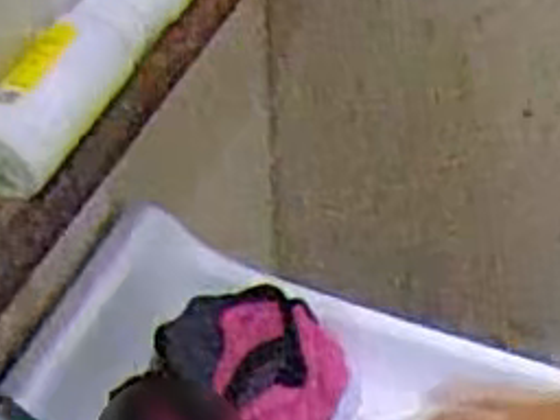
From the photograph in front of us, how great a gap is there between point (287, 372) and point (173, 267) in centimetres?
9.1

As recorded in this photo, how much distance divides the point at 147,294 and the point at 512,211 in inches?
12.45

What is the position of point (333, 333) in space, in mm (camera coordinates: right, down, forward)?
(29, 67, 698)

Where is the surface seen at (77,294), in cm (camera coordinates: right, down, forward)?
(-10.8, 4.5, 70.1)

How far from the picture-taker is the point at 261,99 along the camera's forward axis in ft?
3.025

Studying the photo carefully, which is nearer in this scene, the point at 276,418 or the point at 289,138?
the point at 276,418

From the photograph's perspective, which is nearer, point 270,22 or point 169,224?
point 169,224

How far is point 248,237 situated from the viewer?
101.6 centimetres

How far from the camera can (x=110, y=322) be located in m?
0.703

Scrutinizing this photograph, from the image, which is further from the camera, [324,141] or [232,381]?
[324,141]

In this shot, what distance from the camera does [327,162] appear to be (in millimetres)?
946

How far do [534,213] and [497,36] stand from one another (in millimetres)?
164

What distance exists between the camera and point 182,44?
64.2cm

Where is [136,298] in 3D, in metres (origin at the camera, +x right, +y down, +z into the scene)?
(-0.077, 0.048, 0.706)

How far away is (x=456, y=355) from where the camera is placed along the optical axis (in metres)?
0.679

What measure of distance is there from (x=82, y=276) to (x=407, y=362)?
18.1 centimetres

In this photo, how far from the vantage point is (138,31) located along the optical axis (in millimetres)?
616

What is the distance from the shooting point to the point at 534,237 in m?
0.917

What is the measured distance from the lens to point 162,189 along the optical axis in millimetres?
998

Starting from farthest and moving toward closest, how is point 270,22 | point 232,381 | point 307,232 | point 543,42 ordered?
point 307,232, point 270,22, point 543,42, point 232,381

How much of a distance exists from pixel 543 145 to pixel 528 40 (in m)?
0.095

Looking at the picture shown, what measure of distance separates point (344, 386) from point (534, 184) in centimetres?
26.8

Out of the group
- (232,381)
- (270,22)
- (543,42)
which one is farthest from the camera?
(270,22)
